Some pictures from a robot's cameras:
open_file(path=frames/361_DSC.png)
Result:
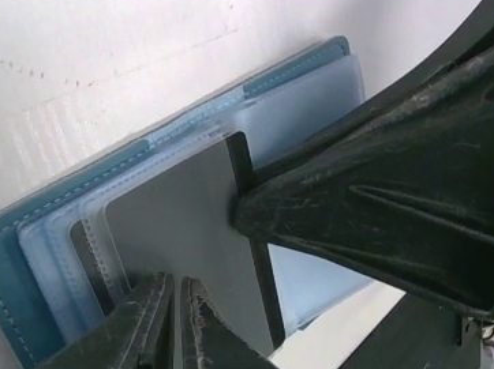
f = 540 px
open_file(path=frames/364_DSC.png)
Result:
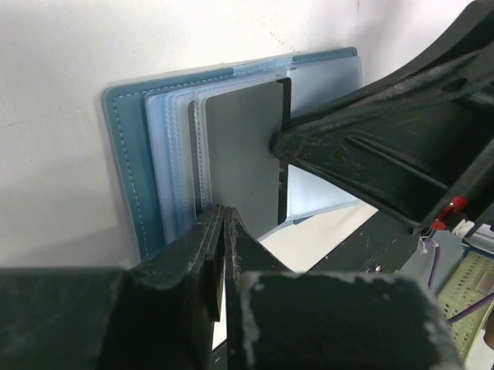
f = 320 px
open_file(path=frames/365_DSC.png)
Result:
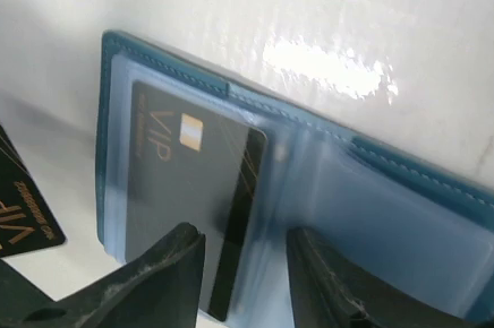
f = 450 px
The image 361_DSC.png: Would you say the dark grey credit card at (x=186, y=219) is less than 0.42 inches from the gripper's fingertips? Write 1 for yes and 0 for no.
0
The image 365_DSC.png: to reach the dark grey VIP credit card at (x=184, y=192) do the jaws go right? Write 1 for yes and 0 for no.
0
